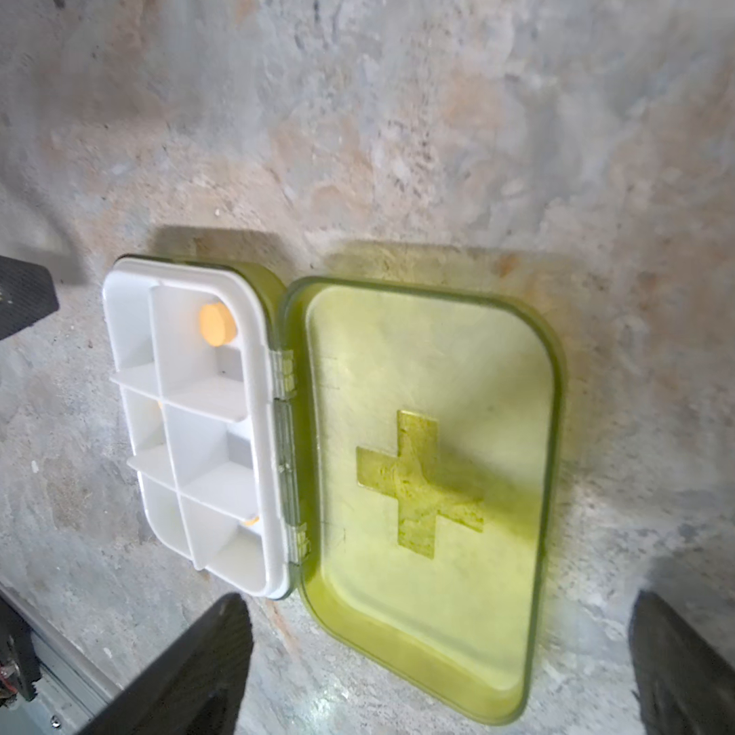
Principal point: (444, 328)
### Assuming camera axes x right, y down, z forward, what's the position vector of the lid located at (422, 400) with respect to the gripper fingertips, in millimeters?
(-3, -40, 17)

